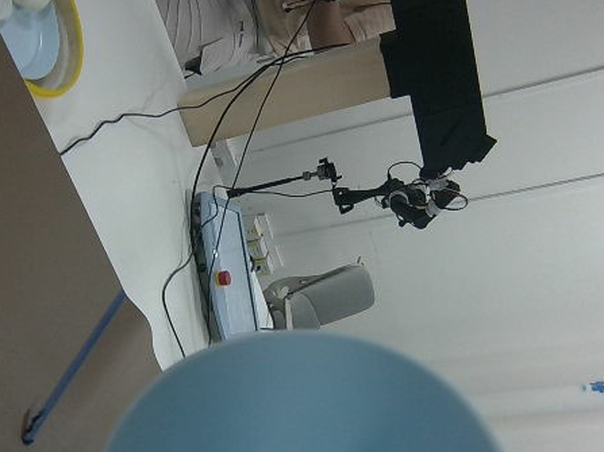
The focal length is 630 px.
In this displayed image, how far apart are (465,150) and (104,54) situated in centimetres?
65.4

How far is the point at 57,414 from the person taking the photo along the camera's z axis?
520 mm

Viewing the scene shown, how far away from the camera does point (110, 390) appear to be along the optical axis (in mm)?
605

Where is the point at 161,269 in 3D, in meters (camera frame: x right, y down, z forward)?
(-0.228, 0.070, 1.003)

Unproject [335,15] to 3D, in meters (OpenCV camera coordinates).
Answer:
(0.070, -0.443, 1.343)

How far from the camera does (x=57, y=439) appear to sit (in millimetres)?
515

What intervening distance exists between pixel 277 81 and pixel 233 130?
12.6 centimetres

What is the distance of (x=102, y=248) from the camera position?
641mm

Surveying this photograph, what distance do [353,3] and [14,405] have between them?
4.043 feet

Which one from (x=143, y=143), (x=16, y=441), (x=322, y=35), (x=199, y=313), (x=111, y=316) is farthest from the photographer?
(x=322, y=35)

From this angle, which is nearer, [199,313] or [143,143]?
[143,143]

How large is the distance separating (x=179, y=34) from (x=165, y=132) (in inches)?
14.32

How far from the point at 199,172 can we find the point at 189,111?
120mm

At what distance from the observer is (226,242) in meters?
1.226

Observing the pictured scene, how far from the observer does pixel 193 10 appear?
139.9 centimetres

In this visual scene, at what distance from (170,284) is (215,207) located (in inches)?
8.91

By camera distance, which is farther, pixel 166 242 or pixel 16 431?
pixel 166 242

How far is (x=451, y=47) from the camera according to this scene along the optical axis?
43.01 inches

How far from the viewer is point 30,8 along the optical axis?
703 mm

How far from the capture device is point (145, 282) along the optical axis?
942mm

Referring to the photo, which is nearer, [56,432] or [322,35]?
[56,432]

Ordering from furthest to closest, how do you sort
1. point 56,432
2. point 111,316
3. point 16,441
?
point 111,316 → point 56,432 → point 16,441

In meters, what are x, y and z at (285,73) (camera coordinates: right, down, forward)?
(-0.030, -0.279, 1.157)
